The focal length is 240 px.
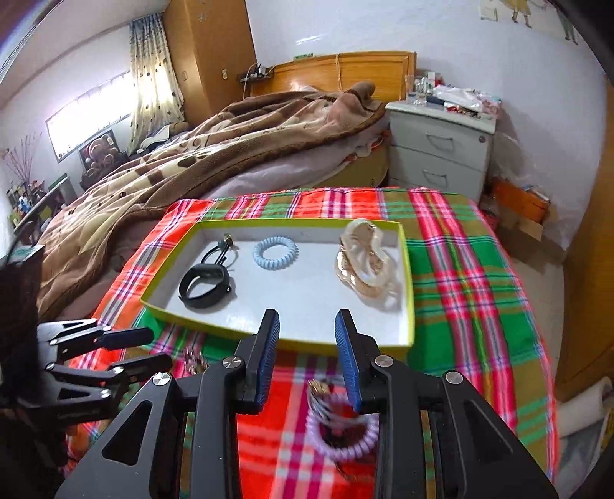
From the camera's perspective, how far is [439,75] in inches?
30.00

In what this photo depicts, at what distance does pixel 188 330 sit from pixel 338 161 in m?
0.66

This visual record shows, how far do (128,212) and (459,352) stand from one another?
65.3 centimetres

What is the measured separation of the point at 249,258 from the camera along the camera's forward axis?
28.9 cm

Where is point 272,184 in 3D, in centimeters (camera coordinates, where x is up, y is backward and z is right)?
(19.2, -60.0, -8.6)

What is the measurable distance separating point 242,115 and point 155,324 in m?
1.24

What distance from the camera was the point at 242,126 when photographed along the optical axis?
950 millimetres

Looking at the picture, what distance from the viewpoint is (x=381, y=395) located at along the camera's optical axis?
6.6 centimetres

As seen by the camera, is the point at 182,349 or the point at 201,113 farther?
the point at 201,113

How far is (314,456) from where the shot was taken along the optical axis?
0.13 metres

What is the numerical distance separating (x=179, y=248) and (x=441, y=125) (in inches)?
32.07

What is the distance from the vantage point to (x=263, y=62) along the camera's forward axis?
1492 mm

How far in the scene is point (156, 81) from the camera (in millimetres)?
1537

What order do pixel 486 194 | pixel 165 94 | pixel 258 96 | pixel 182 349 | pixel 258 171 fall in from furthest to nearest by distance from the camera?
pixel 165 94 → pixel 258 96 → pixel 486 194 → pixel 258 171 → pixel 182 349

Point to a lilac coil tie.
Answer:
(342,434)

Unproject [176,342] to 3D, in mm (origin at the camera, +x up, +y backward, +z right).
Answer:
(-90, -214, -137)

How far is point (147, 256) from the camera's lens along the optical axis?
32.5cm

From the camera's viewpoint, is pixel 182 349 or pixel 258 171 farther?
pixel 258 171
